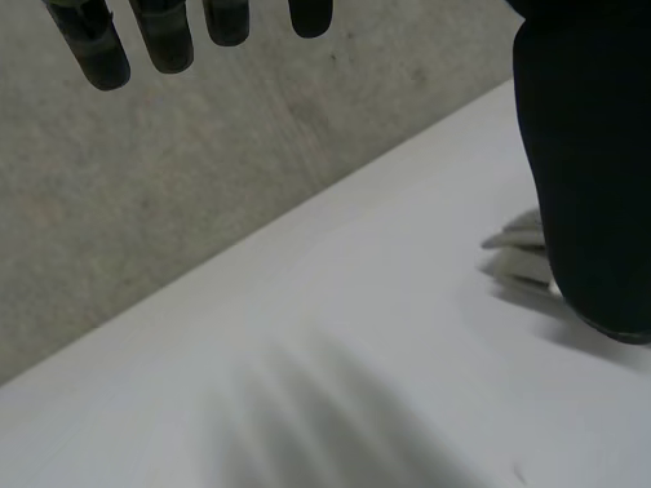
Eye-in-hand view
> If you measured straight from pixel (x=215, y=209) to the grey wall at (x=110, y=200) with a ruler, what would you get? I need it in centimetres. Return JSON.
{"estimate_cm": 12.4}
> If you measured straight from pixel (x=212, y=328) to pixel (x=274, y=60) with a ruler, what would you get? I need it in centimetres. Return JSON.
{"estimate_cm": 35.9}
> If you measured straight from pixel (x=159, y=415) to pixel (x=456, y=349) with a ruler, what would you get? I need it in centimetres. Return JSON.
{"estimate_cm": 23.1}
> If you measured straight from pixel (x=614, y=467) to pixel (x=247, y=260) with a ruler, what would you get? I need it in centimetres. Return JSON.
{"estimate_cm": 45.4}
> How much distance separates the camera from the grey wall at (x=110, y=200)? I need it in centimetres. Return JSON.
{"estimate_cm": 59.8}
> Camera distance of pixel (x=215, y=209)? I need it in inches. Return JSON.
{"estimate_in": 25.5}
